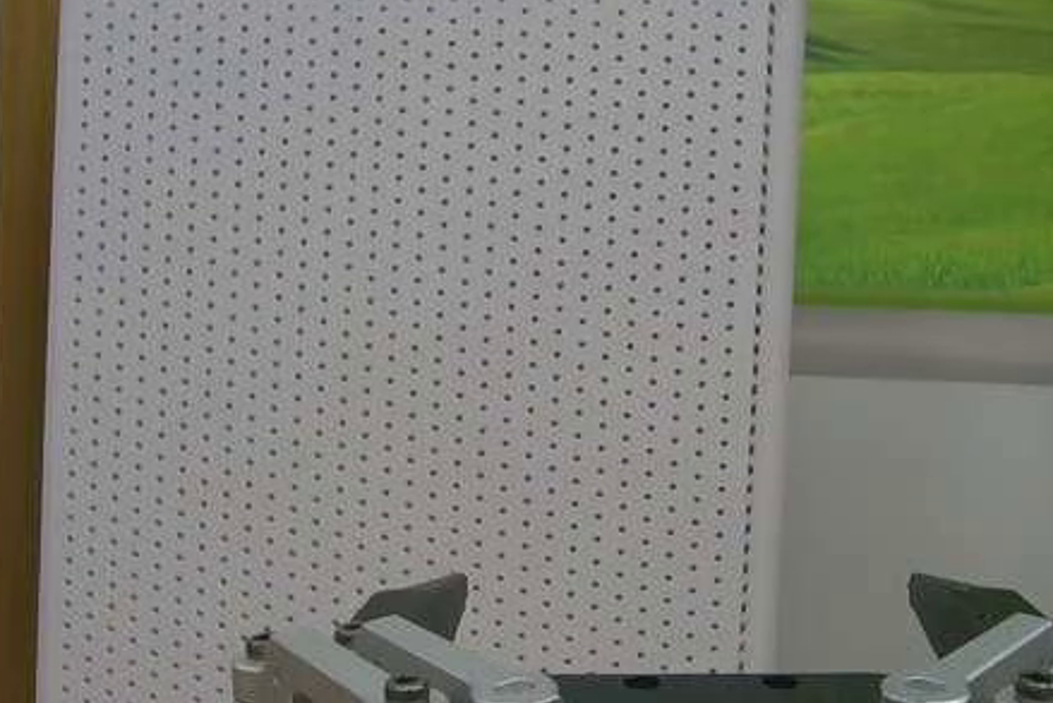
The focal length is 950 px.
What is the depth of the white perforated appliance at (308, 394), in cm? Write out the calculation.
True size: about 53.0 cm
Edges: (49, 388), (780, 405)
Size in pixels = sqrt((780 - 49)^2 + (405 - 388)^2) = 731 px
Depth = focal length * true size / size in pixels = 950 * 53.0 / 731 = 68.9 cm
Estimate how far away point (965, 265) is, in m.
1.124
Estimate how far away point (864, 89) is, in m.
1.130
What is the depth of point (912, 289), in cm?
113.2
